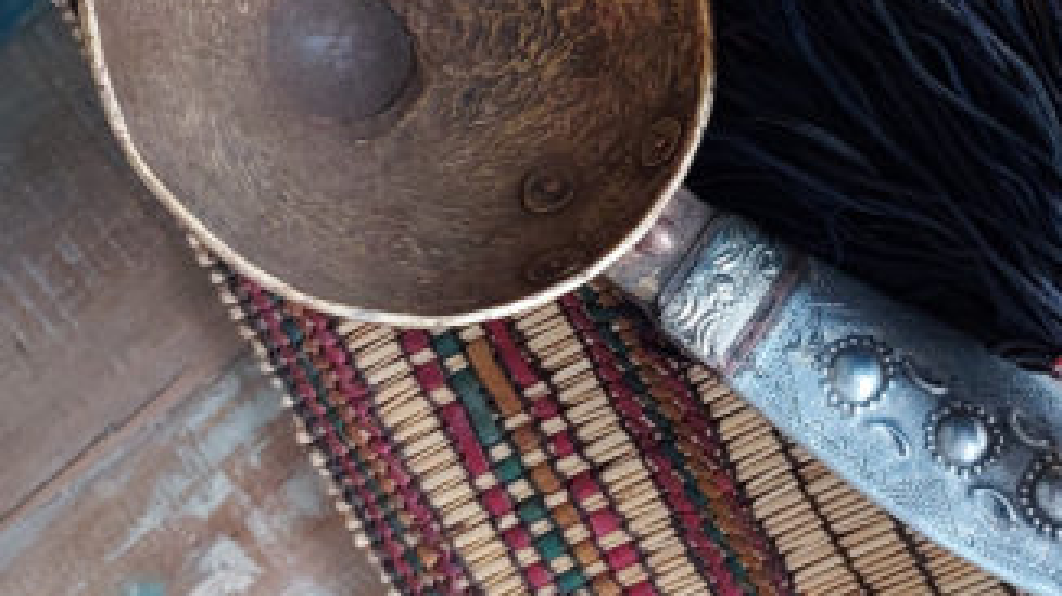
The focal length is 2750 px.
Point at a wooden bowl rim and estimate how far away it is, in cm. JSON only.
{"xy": [109, 83], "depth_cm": 60.2}
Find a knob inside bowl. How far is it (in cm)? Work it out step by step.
Pixel: (340, 50)
Opposite edges: (275, 4), (405, 96)
Apparent size = √((405 - 275)² + (96 - 4)²) = 159 px
True size ≈ 3.7 cm
Distance from the camera = focal length × true size / apparent size = 2750 × 3.7 / 159 = 64.0 cm
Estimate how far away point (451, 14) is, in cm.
65.4
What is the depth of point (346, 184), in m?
0.645
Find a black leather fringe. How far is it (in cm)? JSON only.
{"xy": [995, 11], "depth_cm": 62.4}
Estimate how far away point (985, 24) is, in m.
0.623
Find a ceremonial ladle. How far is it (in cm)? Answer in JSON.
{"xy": [535, 144], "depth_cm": 65.4}
